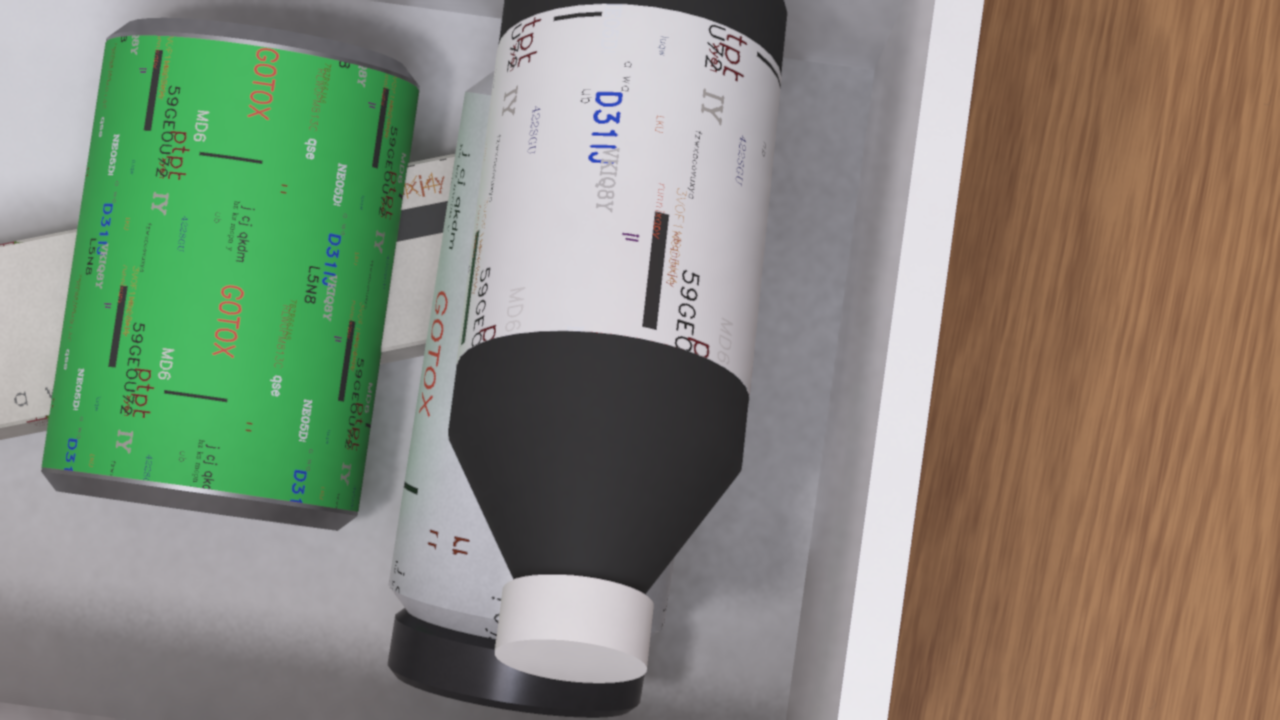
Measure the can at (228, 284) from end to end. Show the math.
Physical size ~ 11.0 cm
Edges: (196, 511), (266, 27)
Apparent size = sqrt((266 - 196)**2 + (511 - 27)**2) = 489 px
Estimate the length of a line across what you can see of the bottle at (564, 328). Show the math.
Physical size ~ 5.9 cm
Edges: (462, 317), (754, 349)
Apparent size = sqrt((754 - 462)**2 + (349 - 317)**2) = 294 px
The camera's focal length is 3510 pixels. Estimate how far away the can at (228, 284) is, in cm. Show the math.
Distance = focal length * physical size / apparent size = 3510 * 11.0 / 489 = 79.0 cm
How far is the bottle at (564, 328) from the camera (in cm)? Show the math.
Distance = focal length * physical size / apparent size = 3510 * 5.9 / 294 = 70.4 cm
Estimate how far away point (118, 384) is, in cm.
78.8
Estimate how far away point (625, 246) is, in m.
0.686
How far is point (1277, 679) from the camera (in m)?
0.856
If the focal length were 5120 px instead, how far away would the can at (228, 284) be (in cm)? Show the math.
Distance = focal length * physical size / apparent size = 5120 * 11.0 / 489 = 115.2 cm
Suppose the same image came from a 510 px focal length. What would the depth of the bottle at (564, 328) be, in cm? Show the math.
Distance = focal length * physical size / apparent size = 510 * 5.9 / 294 = 10.2 cm
